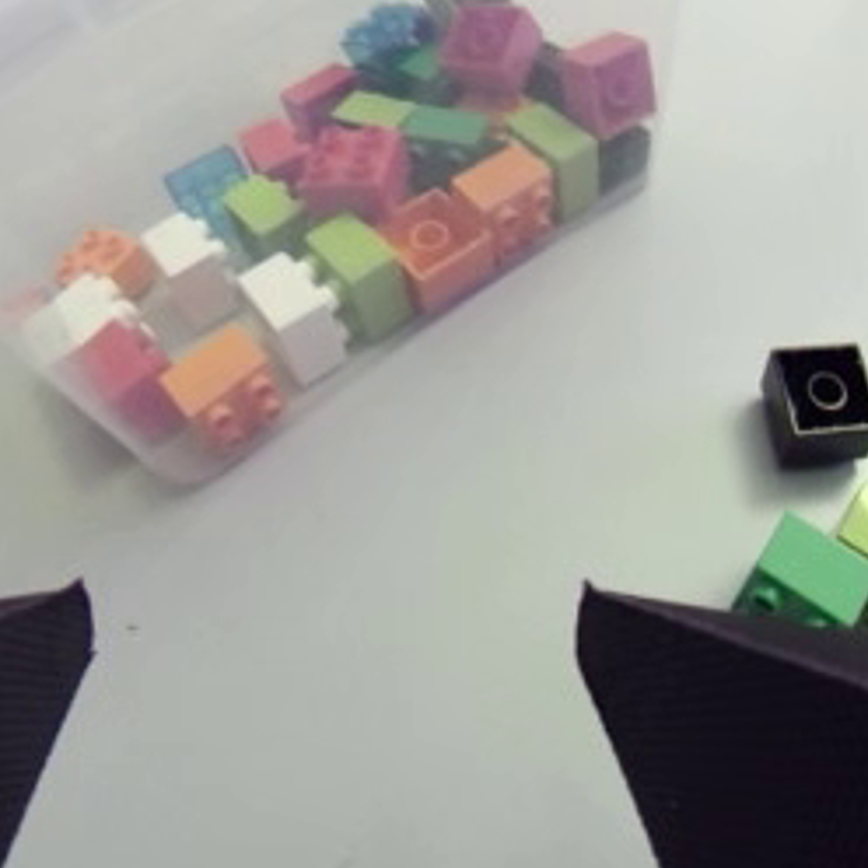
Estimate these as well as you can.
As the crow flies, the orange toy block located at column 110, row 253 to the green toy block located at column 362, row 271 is 86 millimetres.
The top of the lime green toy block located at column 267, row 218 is 100 millimetres above the table.
